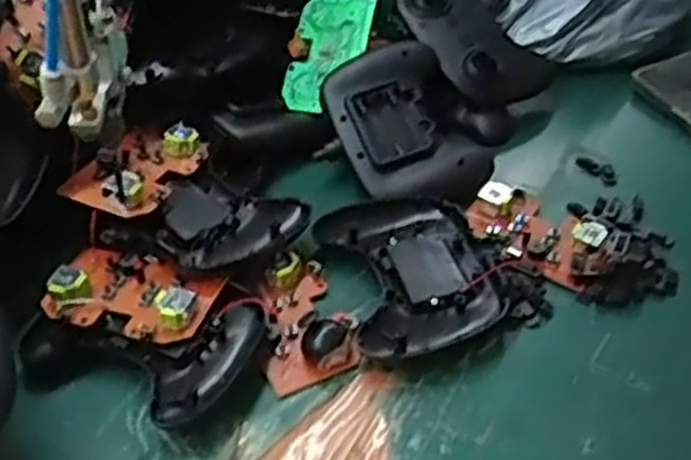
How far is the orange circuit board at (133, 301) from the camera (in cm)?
49.2
